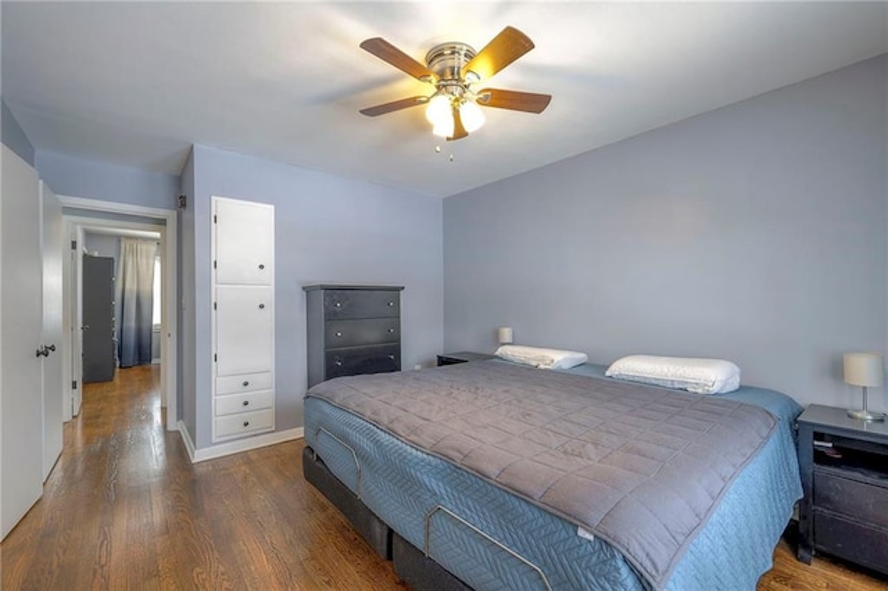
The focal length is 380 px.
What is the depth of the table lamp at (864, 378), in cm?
187.3
